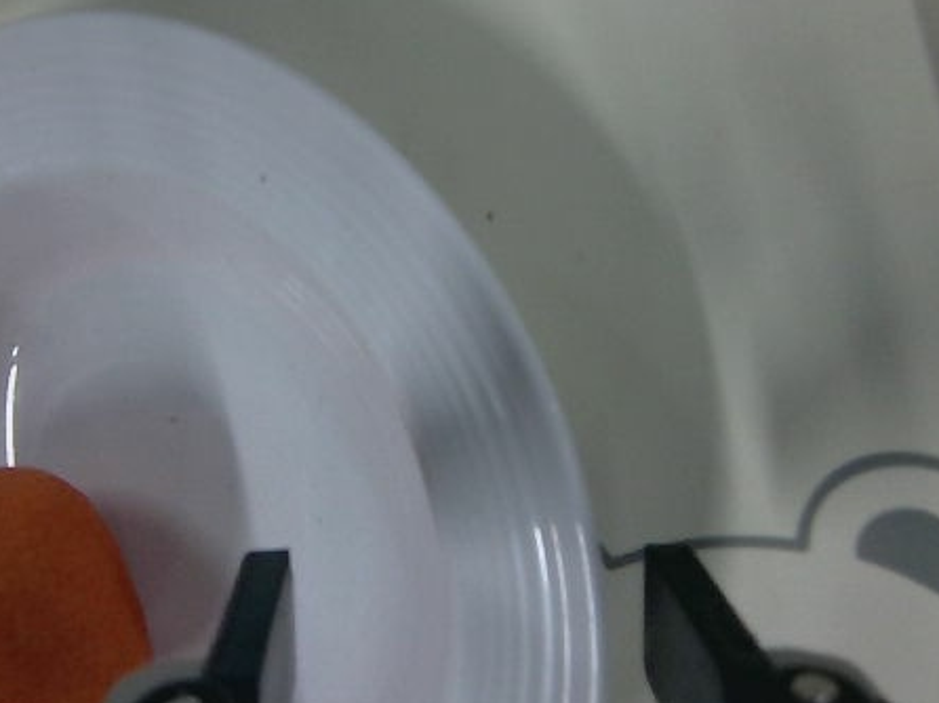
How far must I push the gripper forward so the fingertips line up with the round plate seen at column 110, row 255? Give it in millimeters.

67 millimetres

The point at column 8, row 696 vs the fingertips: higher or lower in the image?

Lower

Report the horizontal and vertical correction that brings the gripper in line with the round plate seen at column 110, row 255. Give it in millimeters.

Left 77 millimetres / up 50 millimetres

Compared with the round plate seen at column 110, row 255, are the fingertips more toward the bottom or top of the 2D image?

Bottom

